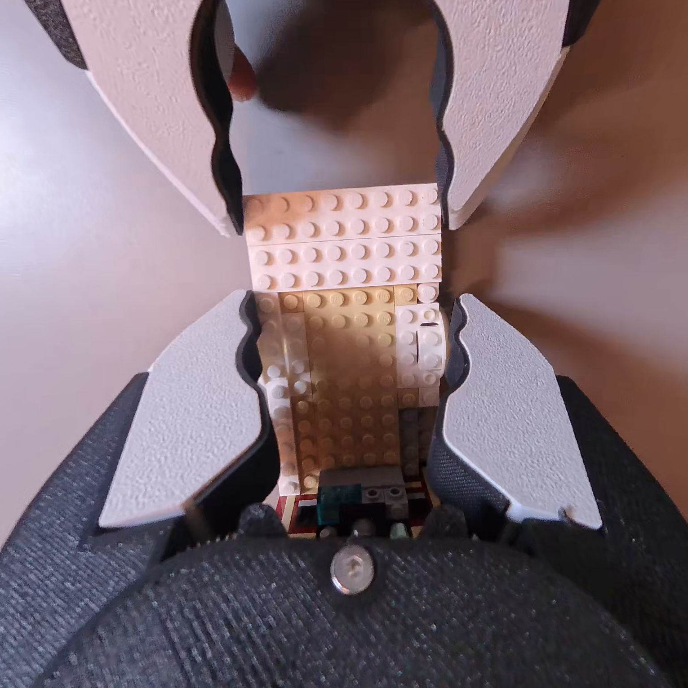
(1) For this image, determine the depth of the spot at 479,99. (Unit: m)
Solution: 0.075 m.
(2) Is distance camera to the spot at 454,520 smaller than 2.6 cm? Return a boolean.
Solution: False
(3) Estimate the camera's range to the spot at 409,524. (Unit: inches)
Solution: 5.1 in.
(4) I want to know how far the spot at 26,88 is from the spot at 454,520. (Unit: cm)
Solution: 18.6 cm.
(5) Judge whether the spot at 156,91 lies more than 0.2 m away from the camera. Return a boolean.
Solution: False
